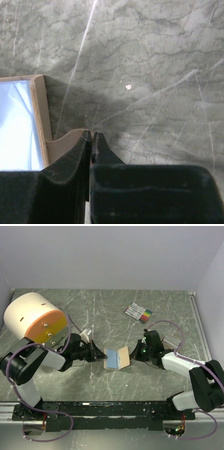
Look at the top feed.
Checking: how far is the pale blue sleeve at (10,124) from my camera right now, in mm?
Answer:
183 mm.
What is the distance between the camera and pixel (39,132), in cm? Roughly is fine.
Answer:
18 cm.
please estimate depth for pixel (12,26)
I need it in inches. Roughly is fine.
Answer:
7 in.
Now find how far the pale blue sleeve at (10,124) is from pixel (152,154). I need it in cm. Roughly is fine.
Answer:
13 cm.
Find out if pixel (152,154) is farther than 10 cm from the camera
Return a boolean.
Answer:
True
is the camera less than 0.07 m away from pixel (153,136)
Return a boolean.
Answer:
False
